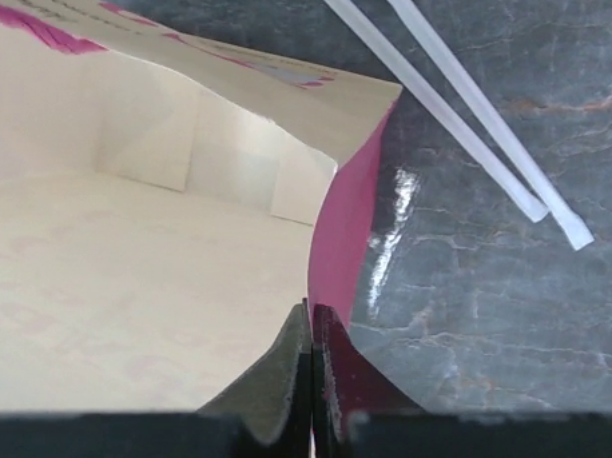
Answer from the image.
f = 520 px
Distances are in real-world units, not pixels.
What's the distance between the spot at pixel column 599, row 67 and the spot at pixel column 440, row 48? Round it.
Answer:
Around 11 centimetres.
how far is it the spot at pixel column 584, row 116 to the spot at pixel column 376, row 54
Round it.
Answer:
My estimate is 15 centimetres.
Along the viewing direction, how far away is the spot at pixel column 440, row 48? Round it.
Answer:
Estimated at 35 centimetres.
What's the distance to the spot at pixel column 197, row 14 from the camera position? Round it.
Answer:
It's roughly 37 centimetres from the lens.
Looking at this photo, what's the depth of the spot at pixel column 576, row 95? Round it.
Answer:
It's roughly 35 centimetres from the lens.
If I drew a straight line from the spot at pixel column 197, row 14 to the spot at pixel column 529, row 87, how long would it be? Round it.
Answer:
Best guess: 23 centimetres.
